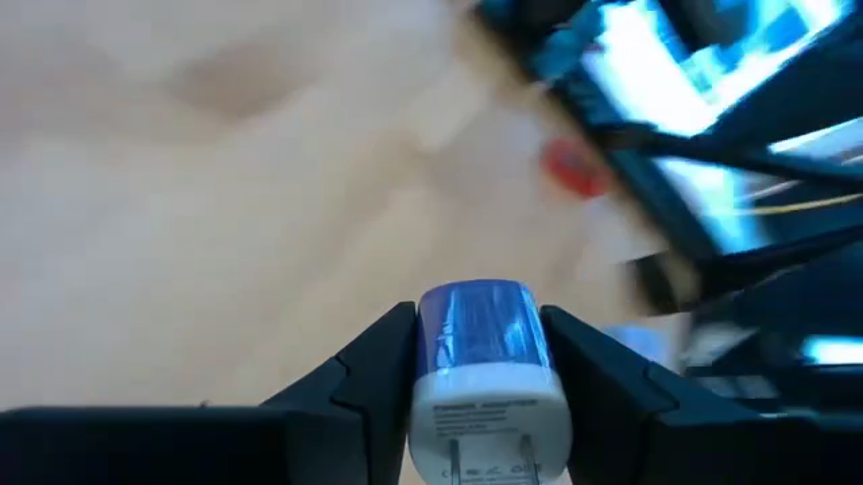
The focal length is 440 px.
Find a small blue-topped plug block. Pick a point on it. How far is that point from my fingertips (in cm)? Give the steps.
Where the fingertips would meet: pixel (475, 323), depth ≈ 11.0 cm
Small blue-topped plug block: pixel (482, 363), depth ≈ 7.9 cm
Ahead = object depth - fingertip depth = 7.9 - 11.0 = -3.1 cm
Right of the fingertips ≈ -0.2 cm
Down from the fingertips ≈ 0.2 cm
Straight-line distance = sqrt(ahead^2 + right^2 + down^2) = sqrt((-3.1)^2 + (-0.2)^2 + 0.2^2) = 3.1 cm
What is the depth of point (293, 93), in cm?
28.6
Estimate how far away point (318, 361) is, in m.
0.244
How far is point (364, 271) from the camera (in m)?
0.278
